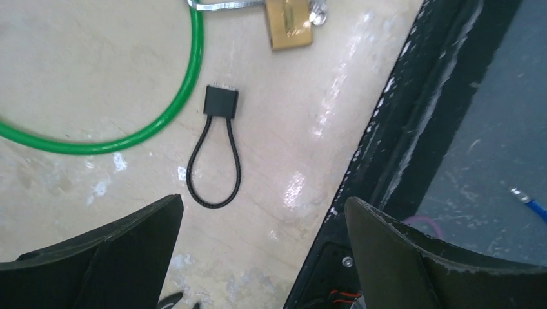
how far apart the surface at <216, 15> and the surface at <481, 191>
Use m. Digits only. 0.400
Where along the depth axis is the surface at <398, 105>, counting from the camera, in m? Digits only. 0.335
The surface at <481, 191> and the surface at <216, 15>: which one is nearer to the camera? surface at <216, 15>
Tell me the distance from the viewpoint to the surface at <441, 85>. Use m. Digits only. 0.335
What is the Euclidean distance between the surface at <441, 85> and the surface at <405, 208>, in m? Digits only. 0.160
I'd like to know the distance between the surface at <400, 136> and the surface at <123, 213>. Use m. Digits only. 0.341
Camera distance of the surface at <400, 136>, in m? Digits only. 0.342
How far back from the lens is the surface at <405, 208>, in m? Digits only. 0.356
